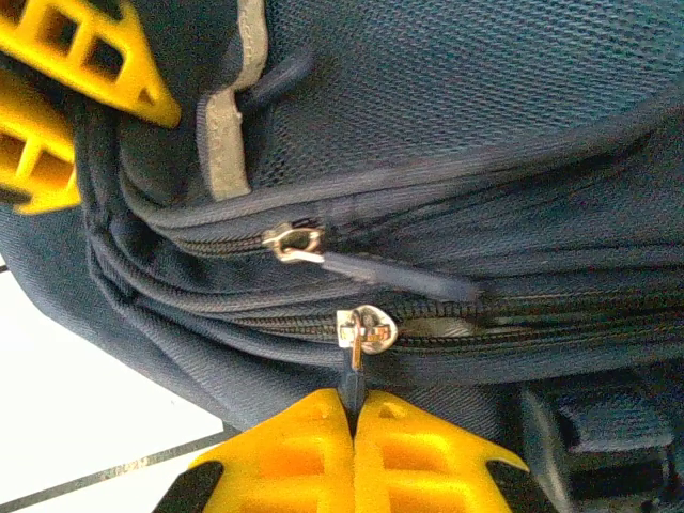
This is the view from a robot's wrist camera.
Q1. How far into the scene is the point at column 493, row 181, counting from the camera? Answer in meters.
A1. Approximately 0.086 m

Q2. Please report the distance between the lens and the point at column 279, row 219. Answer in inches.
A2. Approximately 3.7 in

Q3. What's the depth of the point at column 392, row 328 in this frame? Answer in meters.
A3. Approximately 0.090 m

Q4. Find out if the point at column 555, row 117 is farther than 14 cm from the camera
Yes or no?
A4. No

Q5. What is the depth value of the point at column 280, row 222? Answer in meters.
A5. Approximately 0.093 m

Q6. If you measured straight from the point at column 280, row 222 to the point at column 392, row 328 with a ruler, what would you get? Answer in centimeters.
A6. Approximately 3.3 cm

